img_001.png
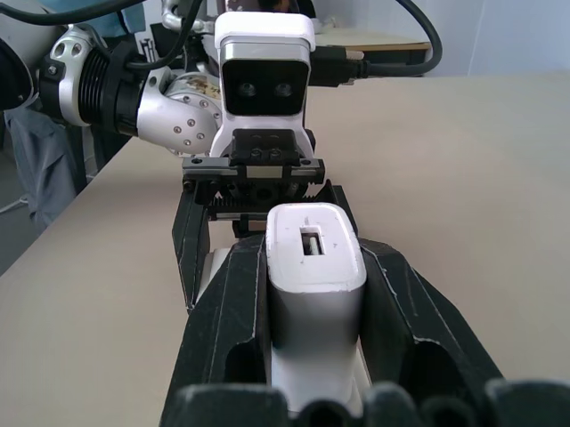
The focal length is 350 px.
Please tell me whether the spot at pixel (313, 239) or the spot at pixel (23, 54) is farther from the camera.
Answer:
The spot at pixel (23, 54) lies farther out.
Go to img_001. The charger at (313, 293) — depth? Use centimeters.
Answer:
Depth: 7.3 centimeters.
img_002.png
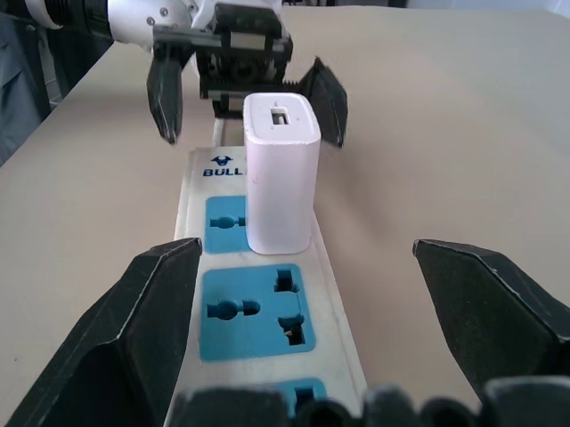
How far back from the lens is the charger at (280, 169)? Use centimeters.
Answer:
Roughly 11.6 centimeters.
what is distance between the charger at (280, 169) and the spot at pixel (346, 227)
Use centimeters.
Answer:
Straight line: 9.3 centimeters.
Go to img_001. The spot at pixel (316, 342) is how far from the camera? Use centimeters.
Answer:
It's 8.2 centimeters away.
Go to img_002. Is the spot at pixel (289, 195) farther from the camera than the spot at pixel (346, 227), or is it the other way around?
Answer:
The spot at pixel (346, 227) is the farther one.
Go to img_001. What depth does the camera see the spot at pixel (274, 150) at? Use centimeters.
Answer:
The camera is 17.5 centimeters from the spot at pixel (274, 150).
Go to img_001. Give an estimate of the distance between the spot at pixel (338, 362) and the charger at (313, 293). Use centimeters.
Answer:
Looks like 2.6 centimeters.
